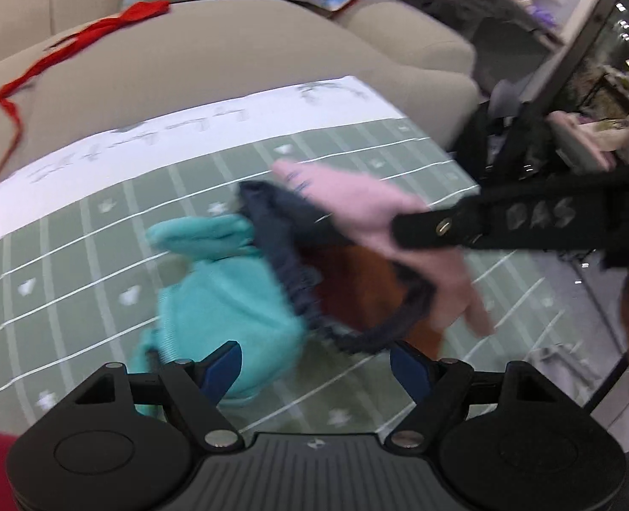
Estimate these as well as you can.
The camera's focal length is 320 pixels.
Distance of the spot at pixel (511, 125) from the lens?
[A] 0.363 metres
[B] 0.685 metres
B
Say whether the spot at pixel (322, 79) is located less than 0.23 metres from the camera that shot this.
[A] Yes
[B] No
B
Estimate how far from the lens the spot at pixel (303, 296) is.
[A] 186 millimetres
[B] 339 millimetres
A
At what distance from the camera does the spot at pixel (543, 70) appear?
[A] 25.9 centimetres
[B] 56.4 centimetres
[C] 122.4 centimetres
C
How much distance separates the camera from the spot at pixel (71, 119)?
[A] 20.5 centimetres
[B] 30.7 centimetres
B
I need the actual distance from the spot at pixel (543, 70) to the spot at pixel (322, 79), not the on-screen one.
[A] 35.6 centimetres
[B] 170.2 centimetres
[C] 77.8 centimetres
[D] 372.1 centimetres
B
